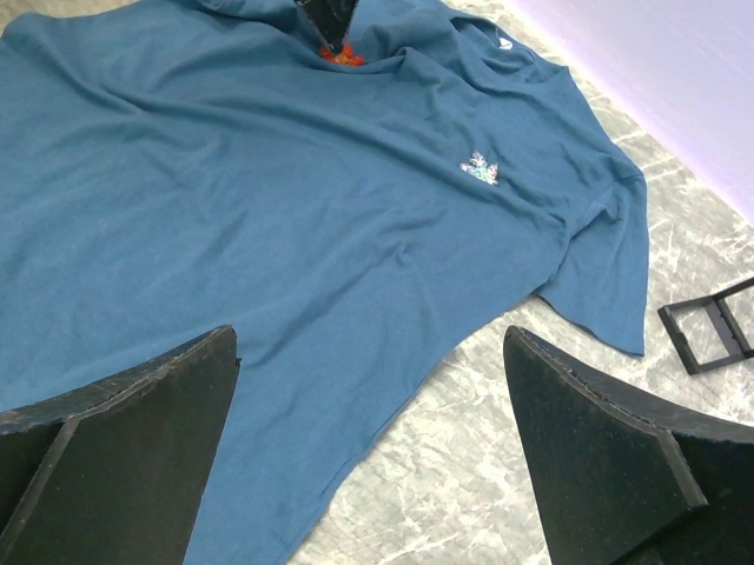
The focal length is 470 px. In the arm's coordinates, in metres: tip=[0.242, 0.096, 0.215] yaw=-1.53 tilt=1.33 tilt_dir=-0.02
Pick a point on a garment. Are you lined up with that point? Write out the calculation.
Garment: pixel (205, 175)
Going straight down, the gripper lands at: (315, 427)
Error right in the image ≈ -0.108 m
Error up in the image ≈ 0.203 m
Image right, in the arm's axes = (cos(yaw), sin(yaw)) = (cos(-1.53), sin(-1.53)) = (0.041, -0.999)
Image up, in the arm's axes = (-sin(yaw), cos(yaw)) = (0.999, 0.041)
Move = error right · image right + error up · image up = -0.108 · (0.041, -0.999) + 0.203 · (0.999, 0.041) = (0.198, 0.116) m
Target = tip + move = (0.242, 0.096) + (0.198, 0.116) = (0.440, 0.212) m
Distance to move = √(0.198² + 0.116²) = 0.229 m
Lined up (within 0.02 m)? 0.229 ≥ 0.02, so no
